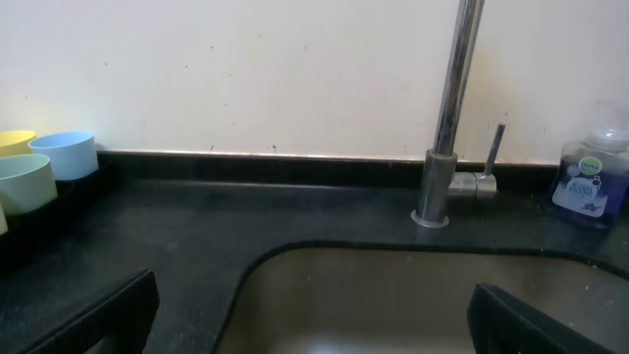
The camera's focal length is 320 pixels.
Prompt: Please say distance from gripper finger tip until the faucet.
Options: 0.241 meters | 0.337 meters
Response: 0.337 meters

